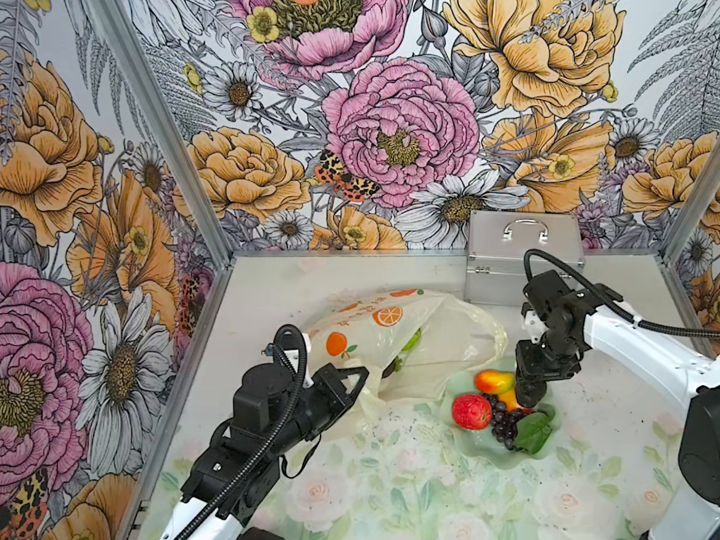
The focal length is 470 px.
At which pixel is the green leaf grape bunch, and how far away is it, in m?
(526, 431), 0.839 m
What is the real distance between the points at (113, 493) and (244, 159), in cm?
72.1
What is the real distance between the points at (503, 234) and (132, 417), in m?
0.843
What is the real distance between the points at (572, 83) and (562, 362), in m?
0.574
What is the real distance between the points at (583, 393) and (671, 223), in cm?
56.2
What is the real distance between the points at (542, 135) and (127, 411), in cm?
101.0
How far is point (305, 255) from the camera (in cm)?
127.6
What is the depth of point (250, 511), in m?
0.537
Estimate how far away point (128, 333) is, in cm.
88.9
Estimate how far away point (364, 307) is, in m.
0.919
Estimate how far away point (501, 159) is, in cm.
108.0
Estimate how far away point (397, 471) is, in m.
0.877
